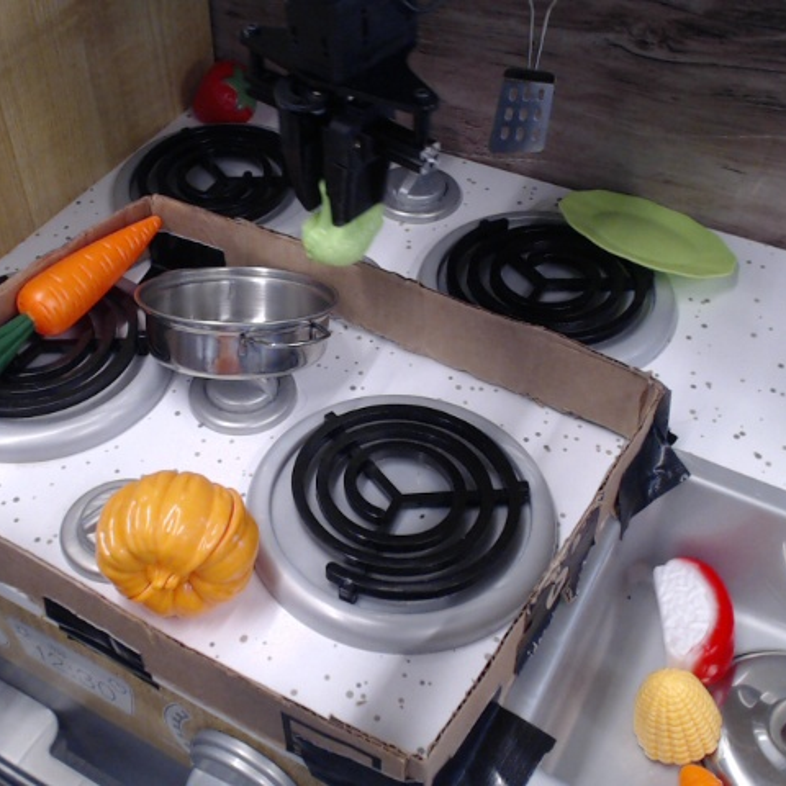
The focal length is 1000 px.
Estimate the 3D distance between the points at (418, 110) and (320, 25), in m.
0.048
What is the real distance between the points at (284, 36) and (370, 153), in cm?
6.3
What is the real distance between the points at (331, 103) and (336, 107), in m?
0.003
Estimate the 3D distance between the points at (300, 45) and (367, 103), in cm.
3.4
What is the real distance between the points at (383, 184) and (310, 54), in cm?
6.7
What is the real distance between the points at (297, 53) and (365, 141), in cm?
4.3
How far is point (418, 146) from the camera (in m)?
0.378
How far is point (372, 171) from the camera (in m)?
0.420
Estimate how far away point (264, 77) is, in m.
0.424
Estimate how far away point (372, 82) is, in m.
0.378
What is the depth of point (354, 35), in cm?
37.2
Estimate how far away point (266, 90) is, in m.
0.423
